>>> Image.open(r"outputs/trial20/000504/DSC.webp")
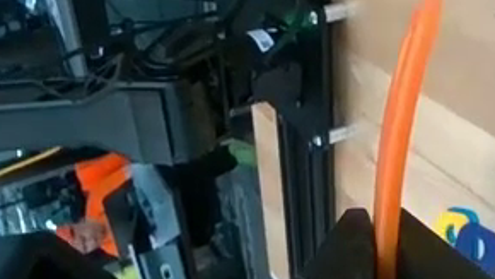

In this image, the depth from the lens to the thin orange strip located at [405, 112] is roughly 84 millimeters.
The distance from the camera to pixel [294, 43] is 436 millimeters.
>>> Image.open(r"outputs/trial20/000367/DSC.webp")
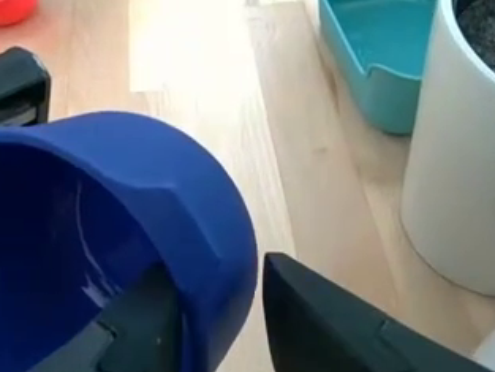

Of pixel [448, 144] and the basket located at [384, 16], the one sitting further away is the basket located at [384, 16].
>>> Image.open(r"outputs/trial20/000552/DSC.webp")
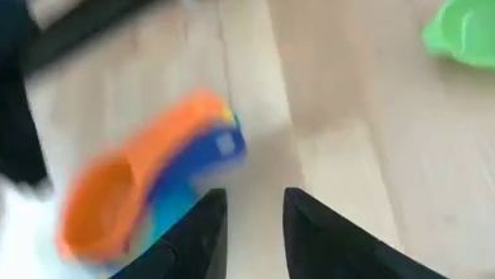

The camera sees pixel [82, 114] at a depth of 434 millimeters.
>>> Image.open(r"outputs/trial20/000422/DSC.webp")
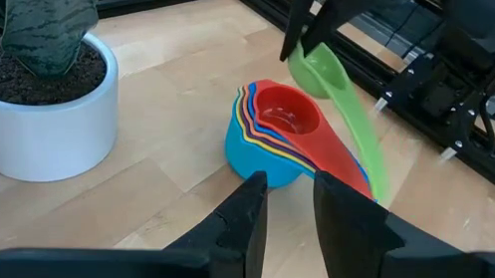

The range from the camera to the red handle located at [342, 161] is 255 millimeters.
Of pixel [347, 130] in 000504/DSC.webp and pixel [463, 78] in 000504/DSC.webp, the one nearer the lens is pixel [463, 78] in 000504/DSC.webp.
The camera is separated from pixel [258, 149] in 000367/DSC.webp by 344 millimeters.
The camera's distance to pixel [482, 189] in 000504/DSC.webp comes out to 323 millimeters.
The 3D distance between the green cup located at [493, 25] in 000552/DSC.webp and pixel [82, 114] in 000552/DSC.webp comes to 374 millimeters.
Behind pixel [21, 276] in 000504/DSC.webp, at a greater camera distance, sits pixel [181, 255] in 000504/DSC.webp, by 2047 millimeters.
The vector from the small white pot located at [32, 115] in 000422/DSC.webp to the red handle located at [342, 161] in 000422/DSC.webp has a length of 214 millimeters.
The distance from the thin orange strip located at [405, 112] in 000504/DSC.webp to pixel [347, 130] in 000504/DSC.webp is 383 millimeters.
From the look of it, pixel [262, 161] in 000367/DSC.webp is 338 millimeters from the camera.
